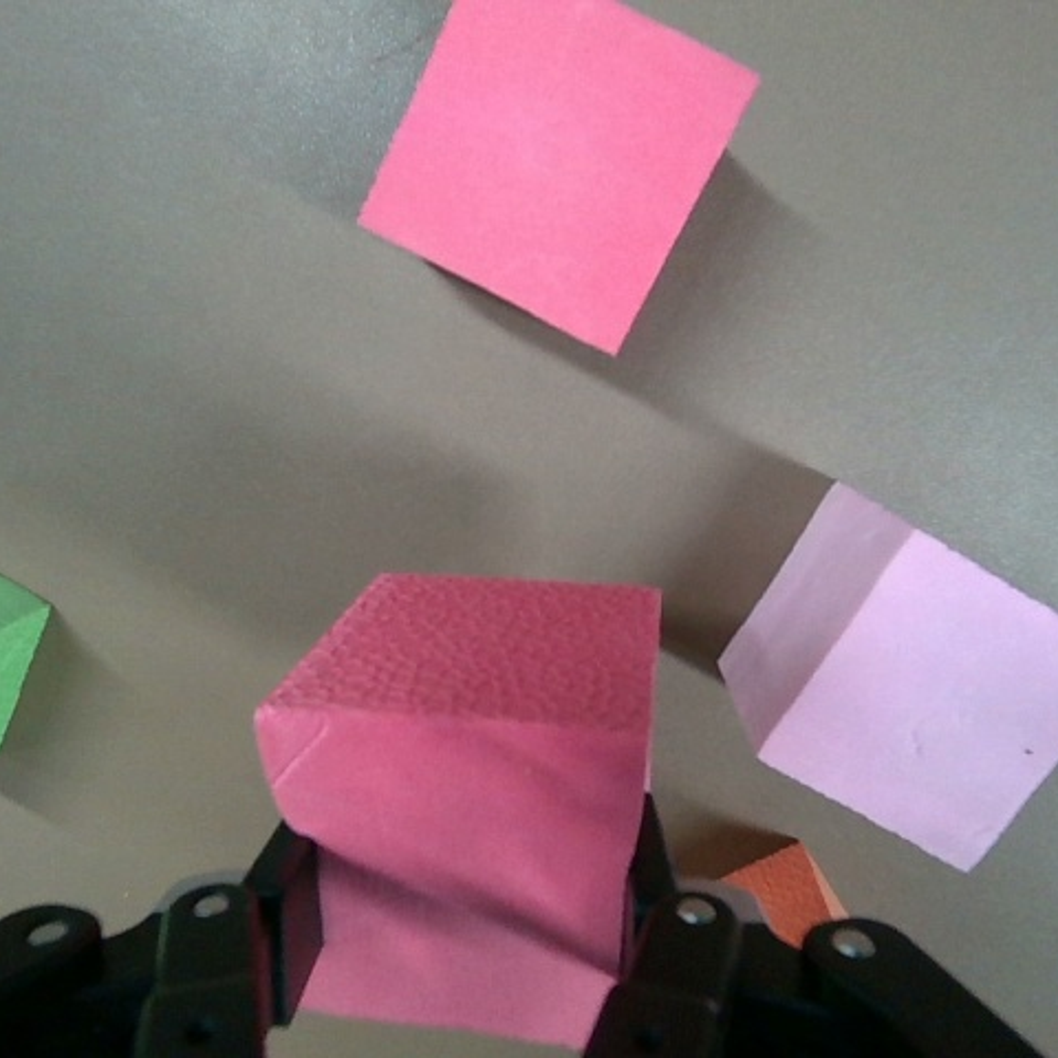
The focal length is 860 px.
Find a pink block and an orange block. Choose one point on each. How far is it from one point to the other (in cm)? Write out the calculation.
Pink block: pixel (563, 133), depth ≈ 16.5 cm
Orange block: pixel (794, 893), depth ≈ 25.0 cm
Difference in the image plane ≈ 19.7 cm
Depth difference = 25.0 − 16.5 = 8.5 cm
Straight-line distance = √(difference in the image plane² + depth difference²) = √(19.7² + 8.5²) = 21.5 cm
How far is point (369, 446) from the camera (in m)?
0.24
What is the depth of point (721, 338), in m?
0.23
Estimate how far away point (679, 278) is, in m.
0.23
